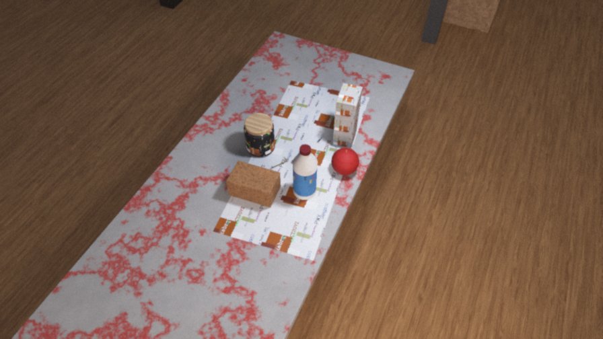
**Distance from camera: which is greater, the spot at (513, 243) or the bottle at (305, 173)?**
spot at (513, 243)

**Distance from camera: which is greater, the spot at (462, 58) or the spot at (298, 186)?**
spot at (462, 58)

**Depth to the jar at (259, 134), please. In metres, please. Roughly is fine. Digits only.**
1.3

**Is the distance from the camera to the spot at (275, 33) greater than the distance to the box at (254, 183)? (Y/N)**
Y

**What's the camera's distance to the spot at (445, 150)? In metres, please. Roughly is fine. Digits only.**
2.3

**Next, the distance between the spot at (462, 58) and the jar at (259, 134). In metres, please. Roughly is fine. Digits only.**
1.8

